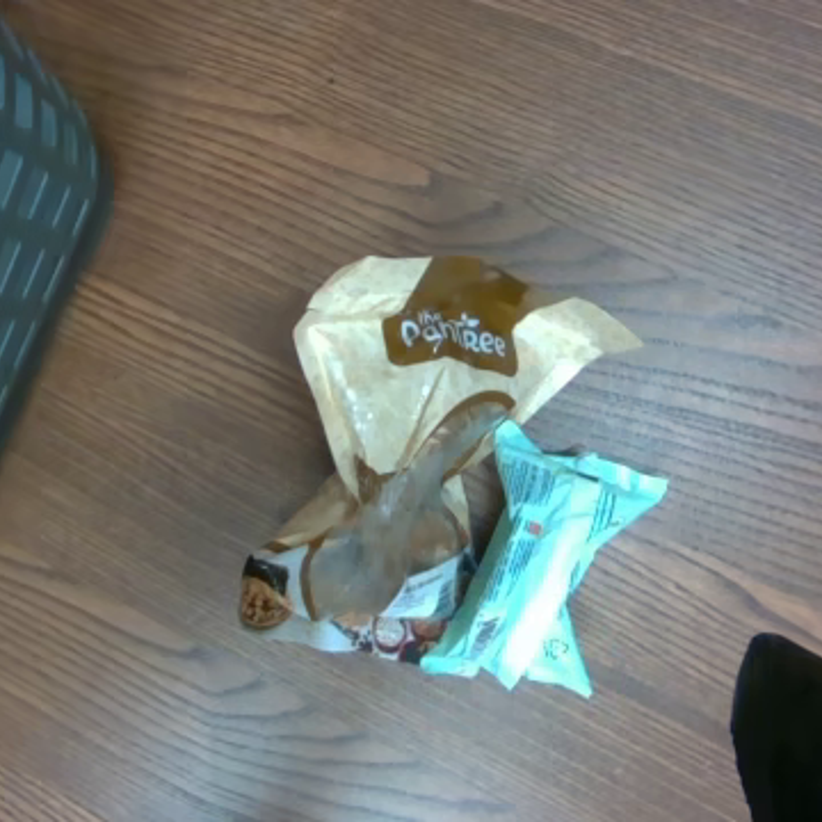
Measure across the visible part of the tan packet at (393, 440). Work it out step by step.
Physical span ≈ 18.6 cm
Endpoints: (263, 633), (506, 274)
Span in the image = √((506 − 263)² + (633 − 274)²) = 434 px
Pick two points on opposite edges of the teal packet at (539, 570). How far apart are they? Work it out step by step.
Physical span ≈ 11.1 cm
Endpoints: (500, 678), (582, 456)
Span in the image = √((582 − 500)² + (678 − 456)²) = 237 px
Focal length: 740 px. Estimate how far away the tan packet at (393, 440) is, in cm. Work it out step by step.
Distance = focal length × physical span / span in the image = 740 × 18.6 / 434 = 31.7 cm
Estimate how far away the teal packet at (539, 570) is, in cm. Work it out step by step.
Distance = focal length × physical span / span in the image = 740 × 11.1 / 237 = 34.7 cm
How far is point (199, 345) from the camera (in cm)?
40.5
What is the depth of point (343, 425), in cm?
30.9
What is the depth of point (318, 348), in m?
0.299
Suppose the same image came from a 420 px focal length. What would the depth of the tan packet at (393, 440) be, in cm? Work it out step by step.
Distance = focal length × physical span / span in the image = 420 × 18.6 / 434 = 18.0 cm
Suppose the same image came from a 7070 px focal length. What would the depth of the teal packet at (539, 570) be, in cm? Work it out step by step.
Distance = focal length × physical span / span in the image = 7070 × 11.1 / 237 = 331.1 cm
